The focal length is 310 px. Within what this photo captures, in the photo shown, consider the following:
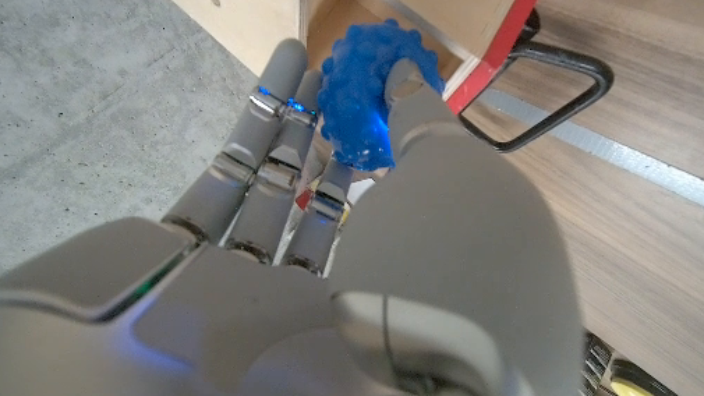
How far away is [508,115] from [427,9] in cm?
16.1

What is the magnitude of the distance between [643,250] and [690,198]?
69mm

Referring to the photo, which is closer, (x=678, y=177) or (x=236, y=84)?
(x=678, y=177)

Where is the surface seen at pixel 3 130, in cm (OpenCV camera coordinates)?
(-44.6, -8.0, 39.7)

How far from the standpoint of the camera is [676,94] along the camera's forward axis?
170 mm

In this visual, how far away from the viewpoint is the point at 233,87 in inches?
23.67

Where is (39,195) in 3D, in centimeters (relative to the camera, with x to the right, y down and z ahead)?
(-46.5, -0.3, 46.3)

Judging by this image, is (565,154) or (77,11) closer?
(565,154)

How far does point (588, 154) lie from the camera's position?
0.231m

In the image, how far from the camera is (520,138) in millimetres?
225

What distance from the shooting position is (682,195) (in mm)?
204

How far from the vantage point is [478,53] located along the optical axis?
0.429 feet

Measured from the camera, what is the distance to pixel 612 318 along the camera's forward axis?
0.345m

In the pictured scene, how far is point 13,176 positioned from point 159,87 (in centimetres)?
22.0

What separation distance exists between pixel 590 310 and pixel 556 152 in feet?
0.738

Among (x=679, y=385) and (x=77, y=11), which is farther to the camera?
(x=77, y=11)

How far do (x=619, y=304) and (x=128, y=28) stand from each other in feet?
2.244

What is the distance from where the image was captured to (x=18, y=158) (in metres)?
0.423

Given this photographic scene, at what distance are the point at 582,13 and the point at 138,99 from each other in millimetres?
569

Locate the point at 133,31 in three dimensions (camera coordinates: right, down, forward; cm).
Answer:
(-31.3, -22.0, 44.1)

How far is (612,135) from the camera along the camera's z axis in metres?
0.210

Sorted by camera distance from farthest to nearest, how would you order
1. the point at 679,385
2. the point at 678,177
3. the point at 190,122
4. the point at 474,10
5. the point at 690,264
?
the point at 190,122
the point at 679,385
the point at 690,264
the point at 678,177
the point at 474,10

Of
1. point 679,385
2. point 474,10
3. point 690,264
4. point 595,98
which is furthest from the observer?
point 679,385
